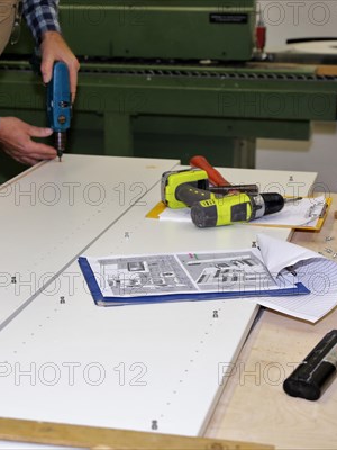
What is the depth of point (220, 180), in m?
2.092
